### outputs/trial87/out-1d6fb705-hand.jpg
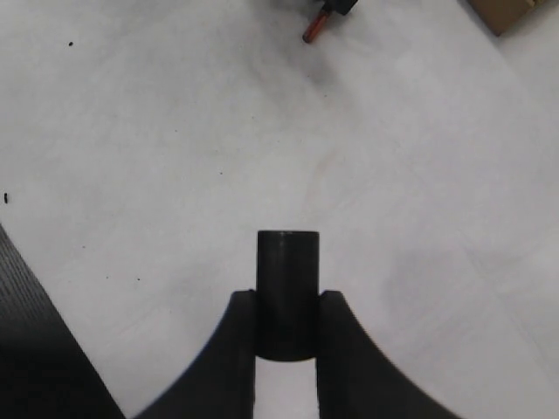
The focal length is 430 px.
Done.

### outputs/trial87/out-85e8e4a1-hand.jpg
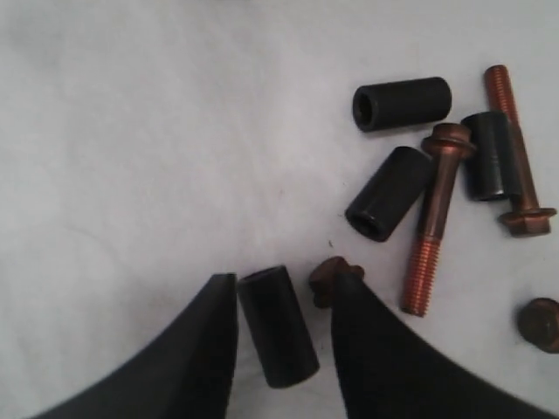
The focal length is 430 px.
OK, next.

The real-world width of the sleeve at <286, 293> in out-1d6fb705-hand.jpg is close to 1.7 cm.
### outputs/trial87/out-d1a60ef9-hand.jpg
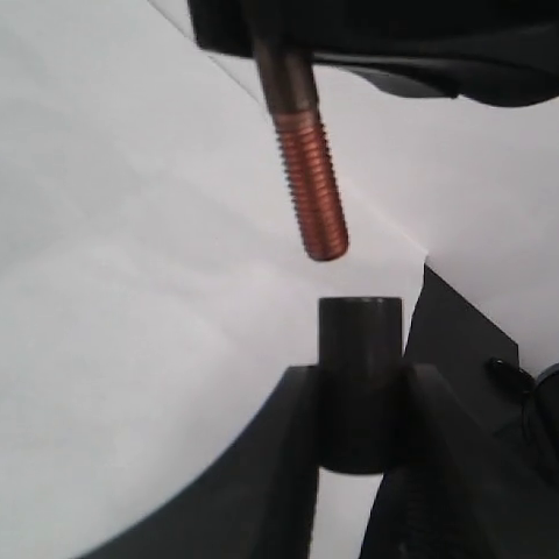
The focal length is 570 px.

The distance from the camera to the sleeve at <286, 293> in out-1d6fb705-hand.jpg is 11.1 cm.
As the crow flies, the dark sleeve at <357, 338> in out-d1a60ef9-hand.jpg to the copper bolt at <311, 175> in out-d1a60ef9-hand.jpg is 3.4 cm.
